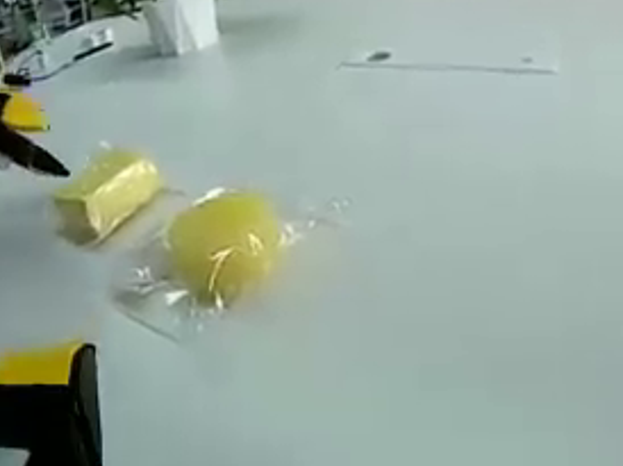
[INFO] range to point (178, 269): 32.9 centimeters
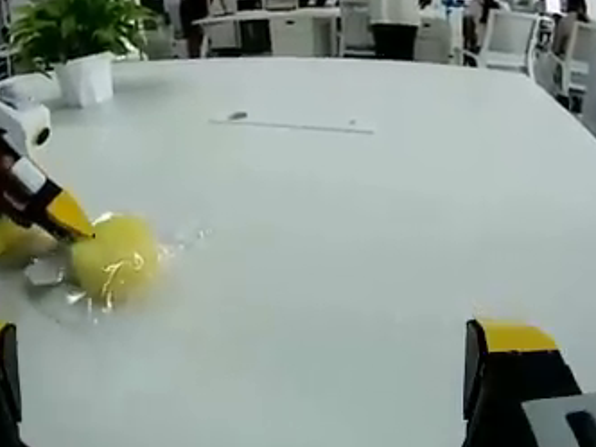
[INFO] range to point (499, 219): 38.3 centimeters
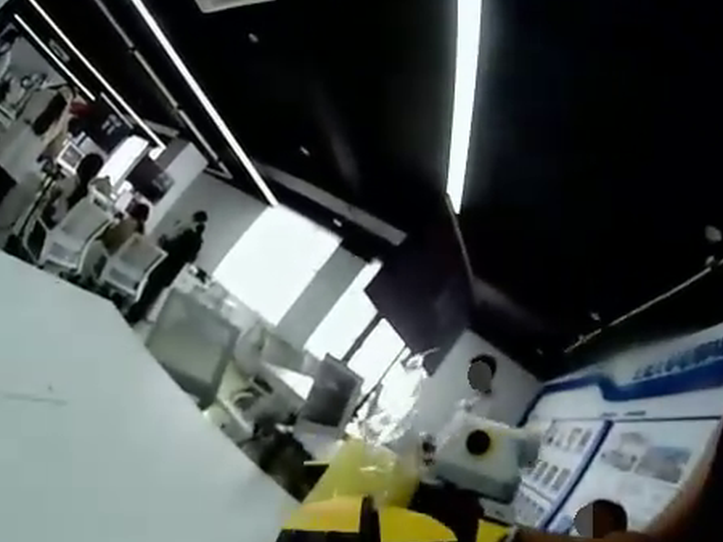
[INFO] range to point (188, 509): 37.6 centimeters
